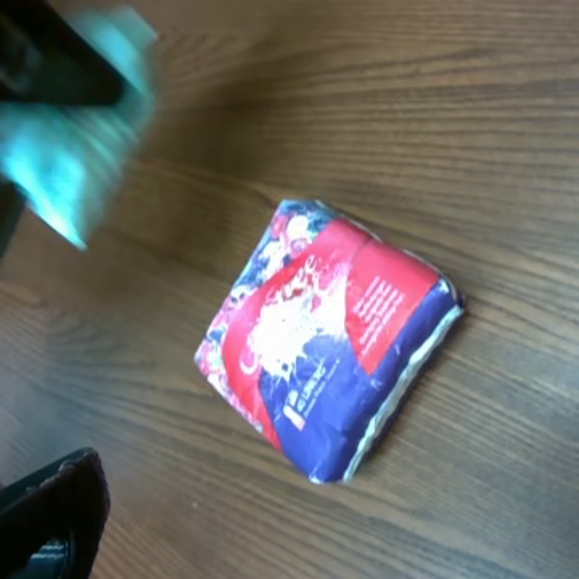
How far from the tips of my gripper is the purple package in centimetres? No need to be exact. 19 cm
